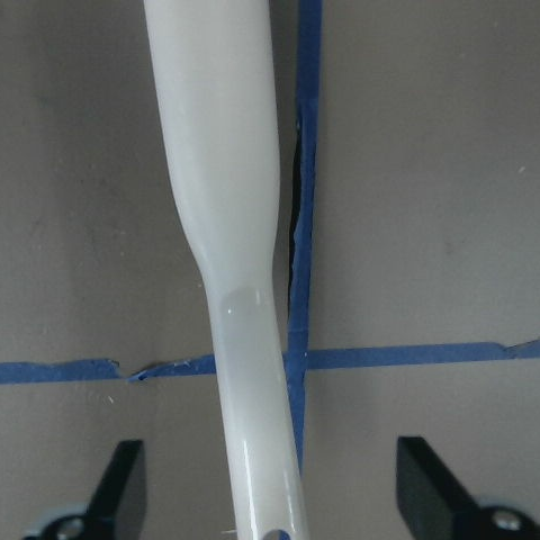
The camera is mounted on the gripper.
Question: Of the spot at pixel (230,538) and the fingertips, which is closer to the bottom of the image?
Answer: The spot at pixel (230,538) is closer to the bottom edge than the fingertips.

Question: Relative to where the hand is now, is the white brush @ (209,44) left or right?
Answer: It's left for the white brush @ (209,44).

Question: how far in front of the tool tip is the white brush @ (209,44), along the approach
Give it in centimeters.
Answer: Estimated 1.2 centimeters.

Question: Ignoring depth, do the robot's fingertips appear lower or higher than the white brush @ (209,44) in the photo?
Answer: The robot's fingertips are lower in the photo.

